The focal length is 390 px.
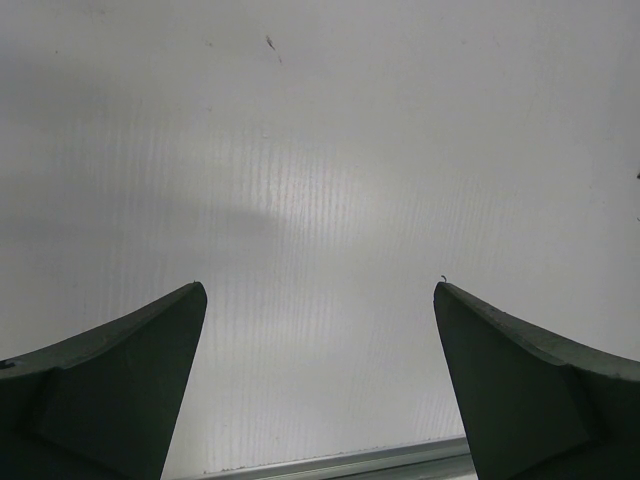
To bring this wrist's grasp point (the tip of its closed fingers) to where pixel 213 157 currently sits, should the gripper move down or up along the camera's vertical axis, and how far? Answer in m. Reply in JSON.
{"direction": "up", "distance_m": 0.067}

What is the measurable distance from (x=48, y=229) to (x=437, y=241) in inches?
9.44

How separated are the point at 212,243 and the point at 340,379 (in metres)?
0.133

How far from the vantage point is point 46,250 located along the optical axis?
20.0cm

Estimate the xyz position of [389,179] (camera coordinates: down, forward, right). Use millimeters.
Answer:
(-44, 261, 45)

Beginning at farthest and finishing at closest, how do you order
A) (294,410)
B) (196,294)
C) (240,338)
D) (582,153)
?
(582,153) > (294,410) > (240,338) > (196,294)

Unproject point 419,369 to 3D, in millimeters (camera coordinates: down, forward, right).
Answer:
(95, 302, 75)

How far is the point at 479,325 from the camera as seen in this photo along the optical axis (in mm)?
108

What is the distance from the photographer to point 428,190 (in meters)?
0.274

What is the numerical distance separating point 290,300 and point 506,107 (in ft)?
0.685

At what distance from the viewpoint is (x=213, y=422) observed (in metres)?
0.251

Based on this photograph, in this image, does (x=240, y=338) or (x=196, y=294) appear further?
(x=240, y=338)

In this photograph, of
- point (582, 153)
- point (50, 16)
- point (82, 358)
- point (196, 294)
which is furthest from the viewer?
point (582, 153)

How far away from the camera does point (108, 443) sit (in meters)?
0.084

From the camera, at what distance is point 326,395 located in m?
0.277

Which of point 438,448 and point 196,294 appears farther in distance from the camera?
point 438,448

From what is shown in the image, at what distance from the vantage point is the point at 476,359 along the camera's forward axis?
11.0cm

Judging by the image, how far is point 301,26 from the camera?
0.732ft

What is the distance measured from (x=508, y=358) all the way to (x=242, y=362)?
0.191 metres

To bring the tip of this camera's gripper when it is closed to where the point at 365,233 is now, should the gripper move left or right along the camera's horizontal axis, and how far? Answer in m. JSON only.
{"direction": "right", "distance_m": 0.031}

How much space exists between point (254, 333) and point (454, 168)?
0.178m

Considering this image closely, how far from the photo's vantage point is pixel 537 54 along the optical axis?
287mm

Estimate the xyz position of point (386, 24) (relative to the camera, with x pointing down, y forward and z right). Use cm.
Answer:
(-13.7, 24.1, 4.0)

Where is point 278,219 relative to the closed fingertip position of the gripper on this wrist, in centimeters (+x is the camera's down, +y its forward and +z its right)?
(-3.3, 9.0, -2.5)

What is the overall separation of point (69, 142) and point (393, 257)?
7.97 inches

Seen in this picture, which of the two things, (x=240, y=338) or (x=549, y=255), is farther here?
(x=549, y=255)

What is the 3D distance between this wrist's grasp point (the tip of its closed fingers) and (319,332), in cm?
12.2
